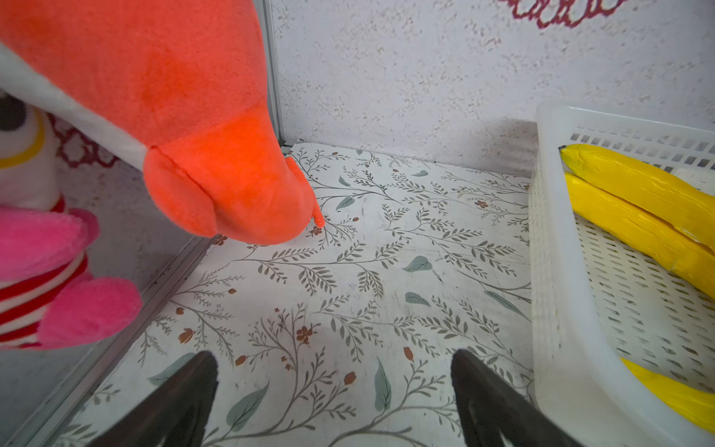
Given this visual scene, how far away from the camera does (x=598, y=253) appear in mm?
258

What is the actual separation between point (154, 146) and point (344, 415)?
182 millimetres

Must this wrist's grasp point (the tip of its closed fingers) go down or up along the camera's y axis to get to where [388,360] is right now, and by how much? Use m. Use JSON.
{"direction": "down", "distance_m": 0.048}

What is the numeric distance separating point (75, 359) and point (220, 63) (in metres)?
0.23

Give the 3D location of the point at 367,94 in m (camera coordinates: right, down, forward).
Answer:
(0.042, -0.182, 0.382)

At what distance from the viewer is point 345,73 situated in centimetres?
37.2

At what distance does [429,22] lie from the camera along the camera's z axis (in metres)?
0.31

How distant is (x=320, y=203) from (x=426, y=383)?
0.674ft

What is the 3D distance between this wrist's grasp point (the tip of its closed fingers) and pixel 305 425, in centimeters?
10.2

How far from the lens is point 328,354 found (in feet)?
0.63

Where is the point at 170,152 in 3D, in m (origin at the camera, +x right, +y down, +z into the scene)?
(-0.077, -0.029, 0.113)

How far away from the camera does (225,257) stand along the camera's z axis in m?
0.26

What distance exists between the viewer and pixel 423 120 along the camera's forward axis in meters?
0.39

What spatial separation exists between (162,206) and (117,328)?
9.3 centimetres

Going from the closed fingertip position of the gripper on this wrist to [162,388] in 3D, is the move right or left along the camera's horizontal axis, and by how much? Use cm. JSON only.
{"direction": "left", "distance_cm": 5.2}

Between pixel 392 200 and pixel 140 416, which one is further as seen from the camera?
pixel 392 200

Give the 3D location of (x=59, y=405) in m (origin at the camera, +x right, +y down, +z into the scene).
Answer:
(-0.193, 0.119, 0.171)

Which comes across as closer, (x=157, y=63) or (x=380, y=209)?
(x=157, y=63)

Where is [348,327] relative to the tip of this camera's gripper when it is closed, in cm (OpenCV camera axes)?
(0.7, 3.2, 11.0)

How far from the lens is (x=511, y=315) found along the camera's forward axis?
213 millimetres

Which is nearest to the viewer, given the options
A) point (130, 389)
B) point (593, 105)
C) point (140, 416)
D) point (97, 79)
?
point (140, 416)

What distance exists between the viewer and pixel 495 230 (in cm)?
28.3

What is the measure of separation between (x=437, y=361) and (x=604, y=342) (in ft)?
0.36

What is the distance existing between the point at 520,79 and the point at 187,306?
45.2 centimetres

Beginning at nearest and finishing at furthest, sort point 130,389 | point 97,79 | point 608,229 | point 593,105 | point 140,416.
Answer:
1. point 140,416
2. point 97,79
3. point 130,389
4. point 608,229
5. point 593,105

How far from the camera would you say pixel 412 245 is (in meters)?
0.27
